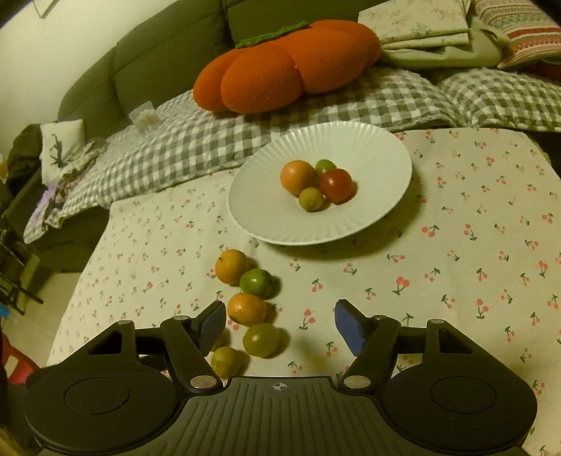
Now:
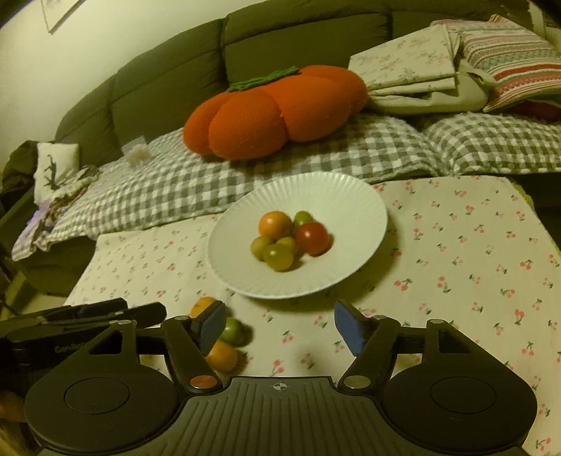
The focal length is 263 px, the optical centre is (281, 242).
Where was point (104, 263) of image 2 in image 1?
[119, 230]
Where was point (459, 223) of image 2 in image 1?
[480, 173]
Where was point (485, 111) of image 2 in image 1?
[499, 67]
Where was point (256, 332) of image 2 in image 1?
[284, 283]
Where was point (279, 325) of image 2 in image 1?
[307, 273]
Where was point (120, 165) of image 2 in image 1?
[128, 133]
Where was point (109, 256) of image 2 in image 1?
[123, 222]
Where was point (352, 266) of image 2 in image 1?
[381, 210]
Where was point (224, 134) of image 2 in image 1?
[238, 88]
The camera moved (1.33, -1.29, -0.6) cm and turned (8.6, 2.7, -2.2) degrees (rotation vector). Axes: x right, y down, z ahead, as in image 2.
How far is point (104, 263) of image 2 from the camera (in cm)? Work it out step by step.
Match in image 1: (119, 230)
Lens distortion: too large to triangulate
Depth by eye: about 43.5 cm
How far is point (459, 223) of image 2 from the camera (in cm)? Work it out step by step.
Match in image 1: (480, 173)
Lens distortion: too large to triangulate
Depth by eye: about 26.5 cm
